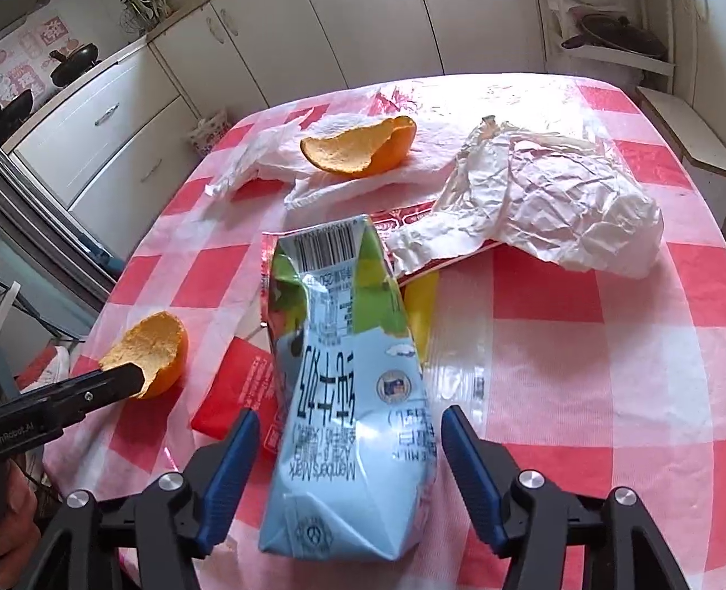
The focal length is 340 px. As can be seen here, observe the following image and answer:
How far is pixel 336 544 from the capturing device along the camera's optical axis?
0.242 feet

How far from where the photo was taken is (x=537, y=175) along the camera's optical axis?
148mm

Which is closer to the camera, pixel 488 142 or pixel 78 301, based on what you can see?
pixel 488 142

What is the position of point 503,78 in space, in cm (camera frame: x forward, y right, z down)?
(29.7, 15.4, -24.1)

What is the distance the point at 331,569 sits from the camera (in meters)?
0.101

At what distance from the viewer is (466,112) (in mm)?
267

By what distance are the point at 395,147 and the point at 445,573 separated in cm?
23.6

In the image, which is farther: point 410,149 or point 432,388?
point 410,149

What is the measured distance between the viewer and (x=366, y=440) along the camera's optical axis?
96 mm

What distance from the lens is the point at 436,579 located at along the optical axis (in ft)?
0.293

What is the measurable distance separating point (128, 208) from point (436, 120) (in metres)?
1.271

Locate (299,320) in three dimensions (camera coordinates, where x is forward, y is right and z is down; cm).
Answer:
(12.6, -2.4, 0.9)

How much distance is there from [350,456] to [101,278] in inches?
25.40

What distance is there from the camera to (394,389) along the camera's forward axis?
0.107m

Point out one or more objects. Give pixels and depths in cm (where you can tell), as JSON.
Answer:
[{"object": "crushed light-blue milk carton", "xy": [351, 401], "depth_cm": 10.5}, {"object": "red packet", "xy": [246, 385], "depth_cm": 15.0}, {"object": "clear zip bag", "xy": [462, 357]}, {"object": "white napkin", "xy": [263, 163], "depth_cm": 27.2}]

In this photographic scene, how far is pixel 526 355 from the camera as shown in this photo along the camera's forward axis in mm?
134

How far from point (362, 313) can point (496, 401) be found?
0.065m

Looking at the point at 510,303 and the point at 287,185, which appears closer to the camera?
the point at 510,303
